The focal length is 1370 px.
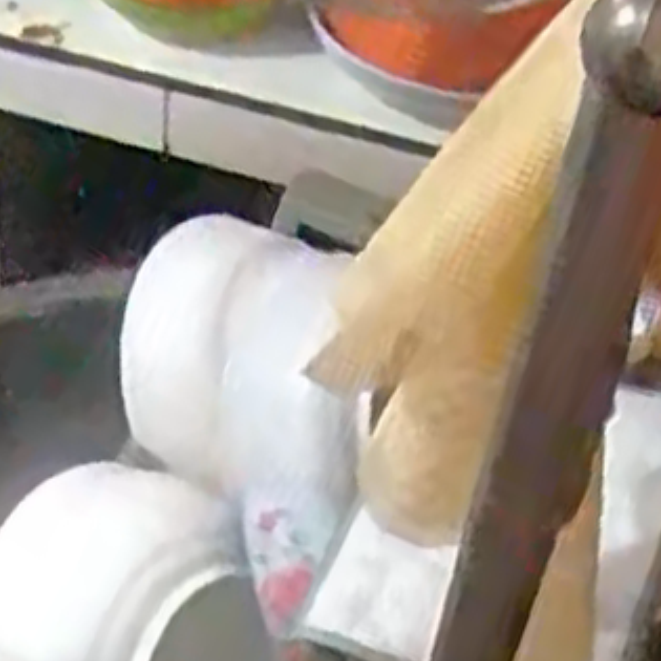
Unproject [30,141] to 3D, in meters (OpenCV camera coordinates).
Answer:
(-0.198, -0.124, 0.889)

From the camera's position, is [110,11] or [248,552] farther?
[110,11]

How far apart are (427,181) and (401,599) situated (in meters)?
0.177

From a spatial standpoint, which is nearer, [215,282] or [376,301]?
[376,301]

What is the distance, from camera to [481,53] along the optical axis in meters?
0.921

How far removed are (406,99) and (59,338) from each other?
28.5 centimetres

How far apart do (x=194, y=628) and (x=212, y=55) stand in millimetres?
369

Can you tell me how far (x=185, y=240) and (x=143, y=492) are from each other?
149 mm

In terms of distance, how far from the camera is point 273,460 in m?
0.609

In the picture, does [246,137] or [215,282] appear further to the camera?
[246,137]

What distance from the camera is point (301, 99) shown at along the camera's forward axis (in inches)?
31.89

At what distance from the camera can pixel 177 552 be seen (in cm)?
57.1

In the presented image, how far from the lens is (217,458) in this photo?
24.68 inches

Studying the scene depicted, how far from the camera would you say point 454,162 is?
0.364 meters

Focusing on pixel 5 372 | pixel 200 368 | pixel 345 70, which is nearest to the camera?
pixel 200 368

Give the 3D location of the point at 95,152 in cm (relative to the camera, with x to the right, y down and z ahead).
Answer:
(-15.2, -11.5, 87.7)

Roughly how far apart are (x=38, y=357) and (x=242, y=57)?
0.249m

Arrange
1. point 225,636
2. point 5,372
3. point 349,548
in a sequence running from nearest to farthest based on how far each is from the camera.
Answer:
point 349,548
point 225,636
point 5,372

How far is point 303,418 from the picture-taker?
1.993 ft

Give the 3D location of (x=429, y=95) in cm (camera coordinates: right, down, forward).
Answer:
(5.5, -13.1, 76.2)

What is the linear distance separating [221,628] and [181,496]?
0.070 metres

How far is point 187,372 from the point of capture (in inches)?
26.02

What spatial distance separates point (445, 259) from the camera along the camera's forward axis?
1.211ft
